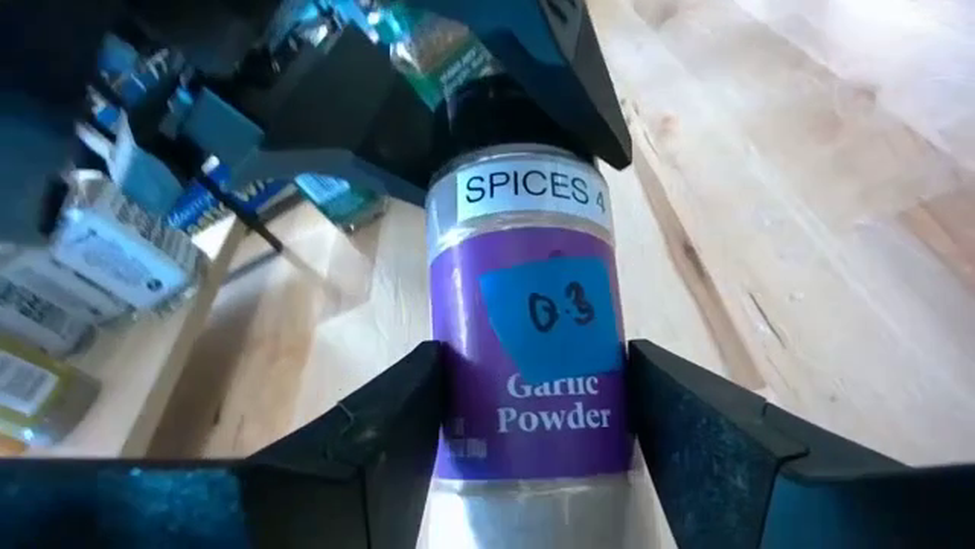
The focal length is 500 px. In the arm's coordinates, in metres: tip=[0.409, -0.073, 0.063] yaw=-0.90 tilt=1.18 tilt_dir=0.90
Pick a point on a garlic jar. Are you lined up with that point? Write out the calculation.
Garlic jar: pixel (533, 327)
Spot straight below the gripper: (536, 364)
Gap right in the picture ≈ 0.008 m
Gap up in the picture ≈ -0.003 m
Picture right, in the arm's axes = (cos(yaw), sin(yaw)) = (cos(-0.90), sin(-0.90)) = (0.622, -0.783)
Picture up, in the arm's axes = (-sin(yaw), cos(yaw)) = (0.783, 0.622)
Move = gap right × picture right + gap up × picture up = 0.008 × (0.622, -0.783) + (-0.003) × (0.783, 0.622) = (0.003, -0.008) m
Goal = tip + move = (0.409, -0.073) + (0.003, -0.008) = (0.412, -0.081) m
Length of the move = √(0.003² + (-0.008)²) = 0.009 m
Lined up (within 0.02 m)? 0.009 < 0.02, so yes
